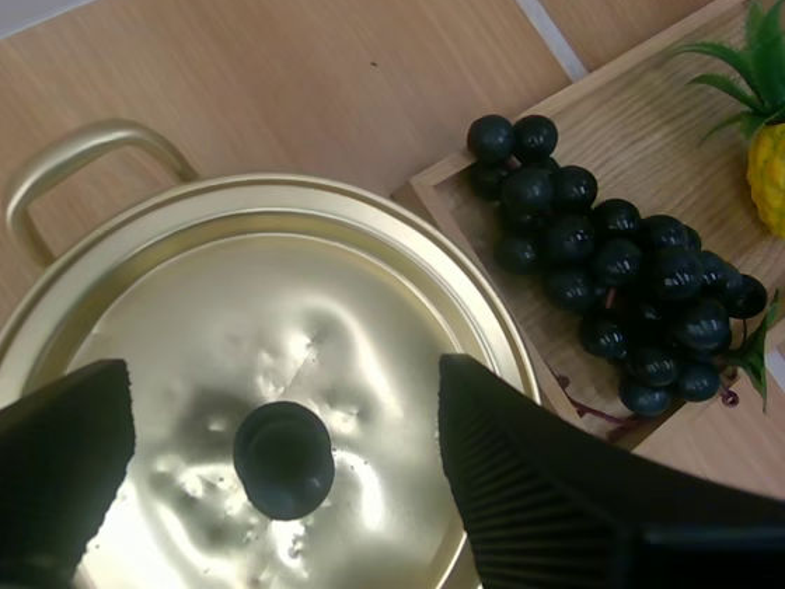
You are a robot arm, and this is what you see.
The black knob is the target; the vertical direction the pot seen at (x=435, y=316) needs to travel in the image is down.
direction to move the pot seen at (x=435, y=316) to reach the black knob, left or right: left
